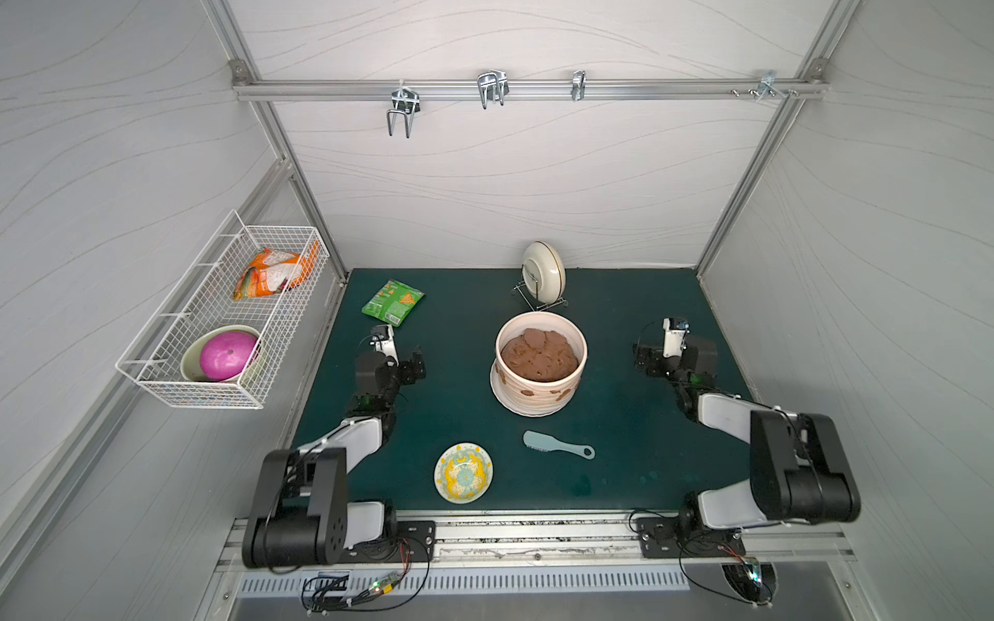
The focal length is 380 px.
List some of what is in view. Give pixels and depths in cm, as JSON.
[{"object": "white ceramic pot with mud", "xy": [539, 364], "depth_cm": 89.0}, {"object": "cream plate on rack", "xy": [543, 275], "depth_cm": 101.2}, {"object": "yellow teal patterned bowl", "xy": [463, 470], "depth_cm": 83.1}, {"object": "green snack packet", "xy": [393, 302], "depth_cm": 111.5}]
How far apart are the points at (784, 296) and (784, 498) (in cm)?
41.0
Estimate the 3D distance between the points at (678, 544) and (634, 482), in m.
0.132
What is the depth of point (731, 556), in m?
0.738
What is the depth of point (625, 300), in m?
1.164
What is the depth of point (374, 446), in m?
0.629
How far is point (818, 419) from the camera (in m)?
0.487
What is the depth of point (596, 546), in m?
0.748
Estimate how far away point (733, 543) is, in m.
0.748
